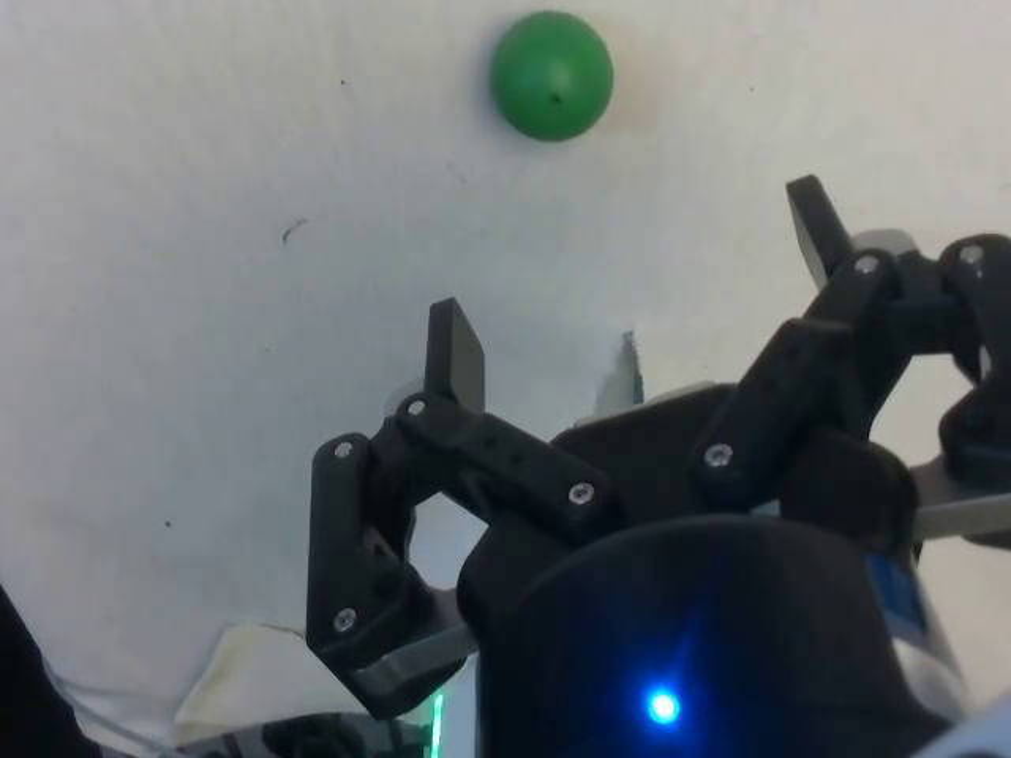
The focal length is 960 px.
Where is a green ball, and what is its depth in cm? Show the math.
Pixel: (553, 71)
Edges: (507, 32), (595, 120)
Apparent span = √((595 - 507)² + (120 - 32)²) = 124 px
Physical span ≈ 4.3 cm
Distance from the camera = focal length · physical span / apparent span = 960 · 4.3 / 124 = 33.3 cm
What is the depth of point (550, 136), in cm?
34.6
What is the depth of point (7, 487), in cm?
53.2
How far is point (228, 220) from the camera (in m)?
0.416
